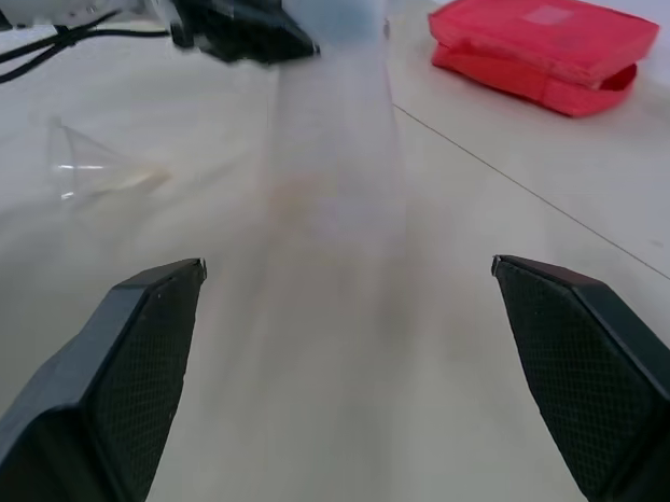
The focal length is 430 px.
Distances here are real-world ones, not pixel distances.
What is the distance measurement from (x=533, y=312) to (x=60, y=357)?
82 millimetres

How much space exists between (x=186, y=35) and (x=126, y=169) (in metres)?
0.177

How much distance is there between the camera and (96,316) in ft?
0.219

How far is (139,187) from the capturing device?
337mm

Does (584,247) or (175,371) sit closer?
(175,371)

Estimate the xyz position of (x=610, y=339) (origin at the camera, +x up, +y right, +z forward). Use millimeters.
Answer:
(-13, 41, 64)

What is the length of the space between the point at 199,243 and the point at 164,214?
45 millimetres

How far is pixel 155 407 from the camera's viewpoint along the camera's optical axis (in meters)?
0.071

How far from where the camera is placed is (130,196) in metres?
0.328

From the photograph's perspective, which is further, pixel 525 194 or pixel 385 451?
pixel 525 194

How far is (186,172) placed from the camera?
1.167 ft

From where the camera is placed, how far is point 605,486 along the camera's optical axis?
2.50 inches

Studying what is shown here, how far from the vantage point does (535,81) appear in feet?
1.625

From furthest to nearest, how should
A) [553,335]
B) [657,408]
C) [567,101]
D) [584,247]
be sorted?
[567,101] > [584,247] > [553,335] > [657,408]

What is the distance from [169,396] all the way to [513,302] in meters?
0.073

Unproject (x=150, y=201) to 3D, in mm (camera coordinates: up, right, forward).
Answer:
(38, -141, 326)

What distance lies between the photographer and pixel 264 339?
0.771 ft
